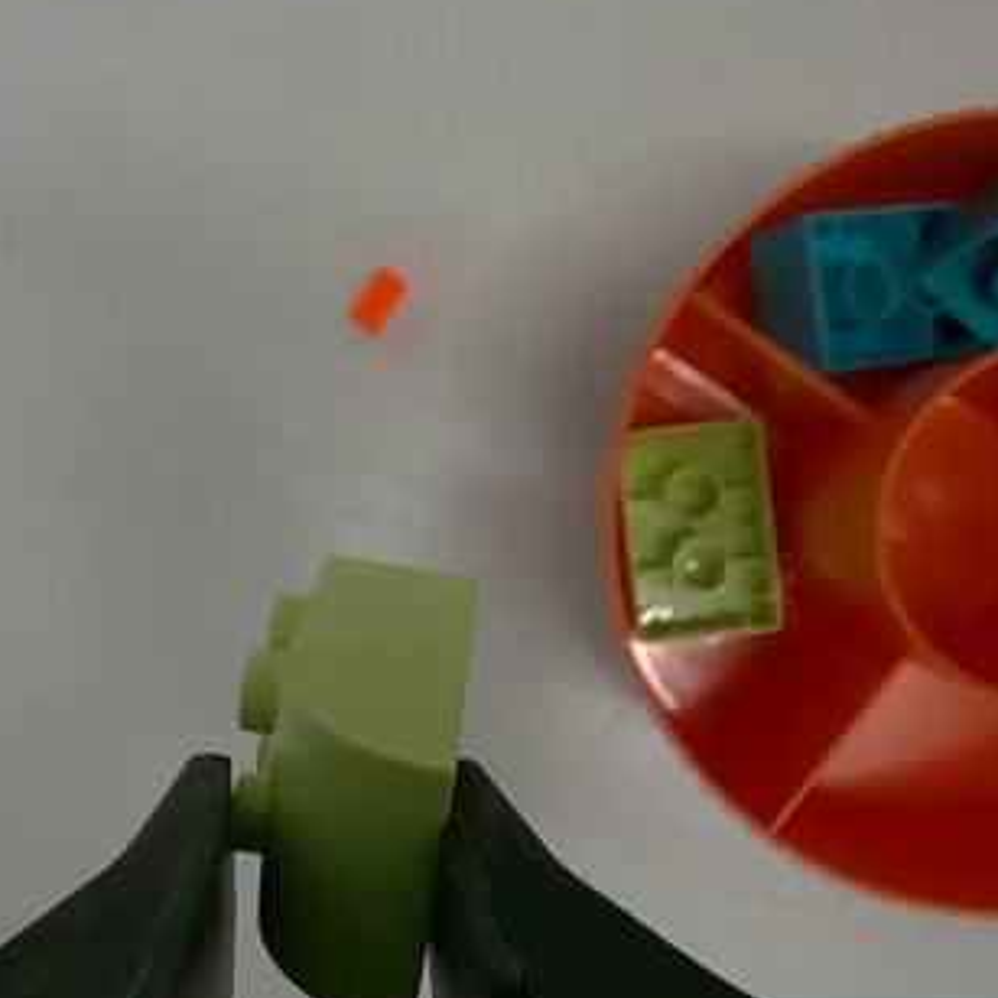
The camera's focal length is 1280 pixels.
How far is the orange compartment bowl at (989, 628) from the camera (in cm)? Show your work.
Real span: about 14.9 cm
Opposite edges: (989, 112), (989, 911)
Span in pixels = 911 - 112 = 799 px
Depth = focal length * real span / span in pixels = 1280 * 14.9 / 799 = 23.9 cm
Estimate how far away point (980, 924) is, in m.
0.328
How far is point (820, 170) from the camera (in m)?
0.230
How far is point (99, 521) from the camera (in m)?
0.347
